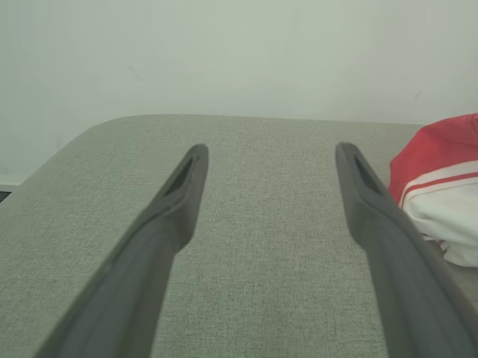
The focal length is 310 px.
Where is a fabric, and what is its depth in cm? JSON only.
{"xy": [451, 164], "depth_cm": 24.1}
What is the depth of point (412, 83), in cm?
63.3
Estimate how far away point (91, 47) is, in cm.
60.3
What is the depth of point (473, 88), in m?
0.637
